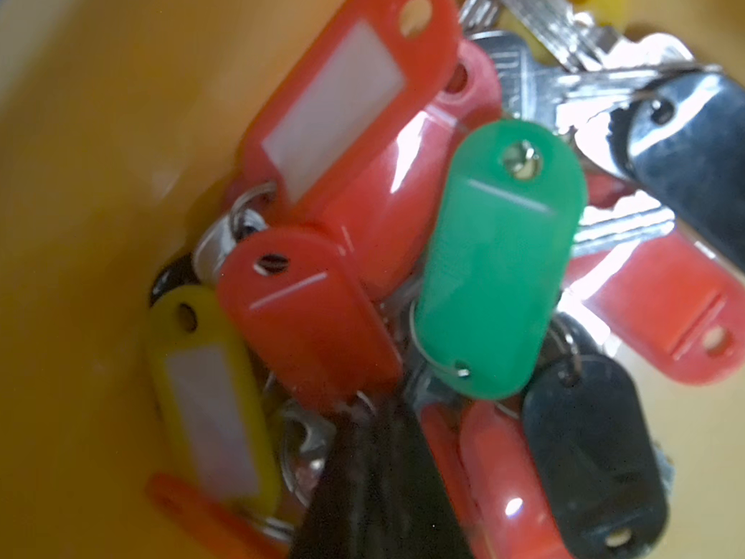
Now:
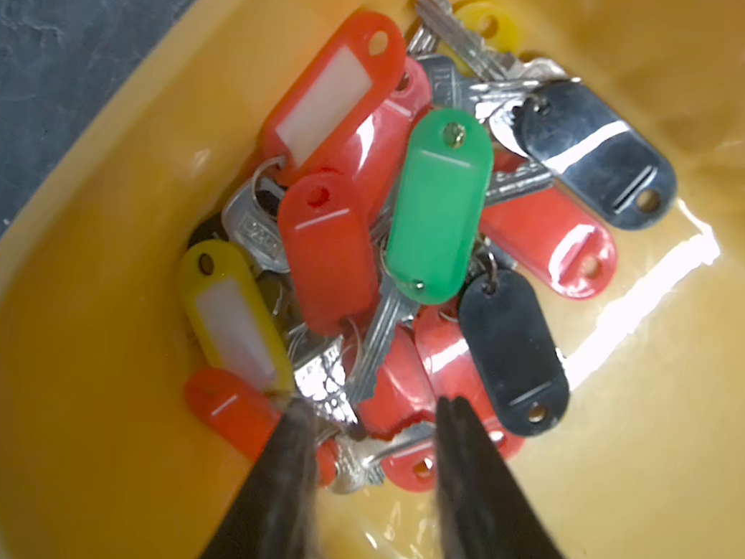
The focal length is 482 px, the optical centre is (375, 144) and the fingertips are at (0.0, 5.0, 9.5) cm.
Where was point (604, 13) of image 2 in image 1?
out of view
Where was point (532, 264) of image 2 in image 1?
[632, 336]
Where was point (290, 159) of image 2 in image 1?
[282, 189]
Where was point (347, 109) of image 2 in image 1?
[368, 117]
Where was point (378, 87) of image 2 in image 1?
[415, 86]
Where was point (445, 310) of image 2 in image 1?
[504, 403]
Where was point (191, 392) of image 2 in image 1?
[153, 491]
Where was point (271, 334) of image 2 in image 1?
[256, 423]
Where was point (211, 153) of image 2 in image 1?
[180, 171]
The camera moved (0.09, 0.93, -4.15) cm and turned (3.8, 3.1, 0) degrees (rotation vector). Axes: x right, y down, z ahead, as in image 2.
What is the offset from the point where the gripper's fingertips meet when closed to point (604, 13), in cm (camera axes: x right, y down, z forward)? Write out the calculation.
Same point in image 1: out of view, so can't triangulate
Depth ≈ 11.0 cm
Right of the camera ≈ 5.2 cm
Down from the camera ≈ -2.8 cm
Offset = (right, down, depth) - fingertips = (5.2, -2.8, 11.0) - (0.0, 5.0, 9.5) = (5.2, -7.8, 1.5) cm
If I closed now, would that point be between the fingertips? no
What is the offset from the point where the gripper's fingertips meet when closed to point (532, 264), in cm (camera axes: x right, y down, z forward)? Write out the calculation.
Same point in image 1: (632, 336)
Lens distortion: small
Corrected for the turn = (632, 336) rotated by (-3.8, -3.1, 0) degrees = (606, 368)
Disparity in y = 368 - 264 = 104 px
Pixels from centre = 368 - 144 = 224 px
Depth = (focal length × move down - pixels from centre × move ahead) / disparity = (482 × 0.93 - 224 × (-4.15)) / 104 = (448.26 - (-929.6)) / 104 = 1377.86 / 104 = 13.2 cm
Right of the camera ≈ 4.3 cm
Down from the camera ≈ 3.1 cm
Offset = (right, down, depth) - fingertips = (4.3, 3.1, 13.2) - (0.0, 5.0, 9.5) = (4.3, -1.9, 3.7) cm
If I closed now, would that point be between the fingertips? no
